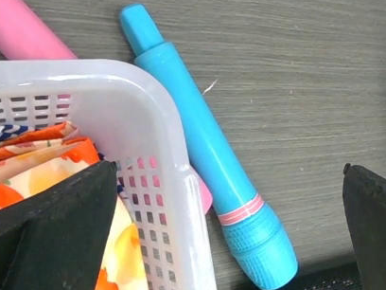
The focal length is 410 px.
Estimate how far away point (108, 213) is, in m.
0.140
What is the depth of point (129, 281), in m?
0.224
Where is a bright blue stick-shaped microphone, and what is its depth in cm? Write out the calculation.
Position in the image: (203, 146)
Opposite edges: (137, 3), (281, 287)
Apparent span = sqrt((281 - 137)**2 + (287 - 3)**2) = 318 px
True span ~ 23.3 cm
Depth = focal length * true span / apparent span = 410 * 23.3 / 318 = 30.0 cm
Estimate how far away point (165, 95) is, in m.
0.211
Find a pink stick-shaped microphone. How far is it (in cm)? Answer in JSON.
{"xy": [0, 8], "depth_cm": 24.6}
